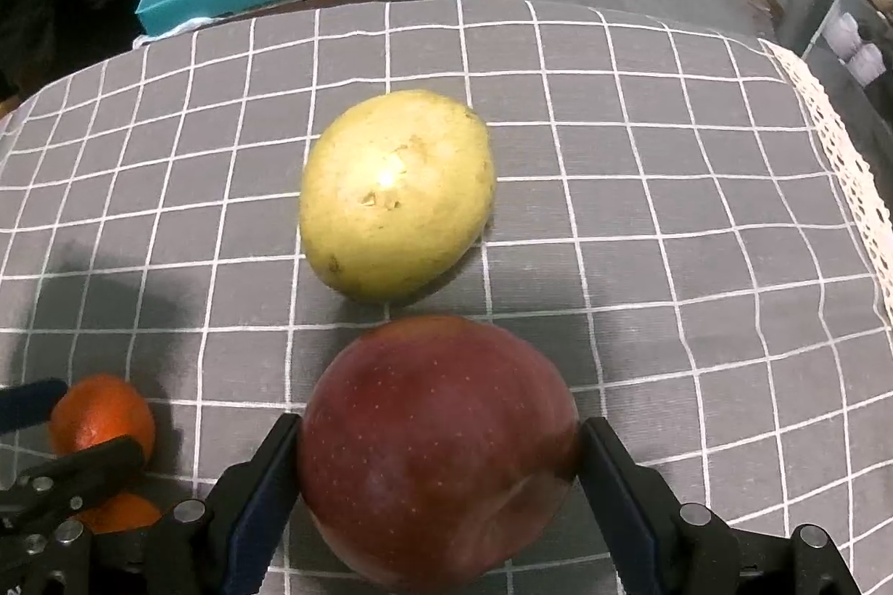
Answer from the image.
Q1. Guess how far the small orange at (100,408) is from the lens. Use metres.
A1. Estimated at 0.125 metres.

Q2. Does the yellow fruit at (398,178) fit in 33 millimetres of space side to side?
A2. No

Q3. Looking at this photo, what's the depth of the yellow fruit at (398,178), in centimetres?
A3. About 13.0 centimetres from the camera.

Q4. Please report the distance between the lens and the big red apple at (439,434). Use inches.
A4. 3.1 inches or so.

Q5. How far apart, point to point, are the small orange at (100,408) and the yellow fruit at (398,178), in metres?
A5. About 0.135 metres, straight-line.

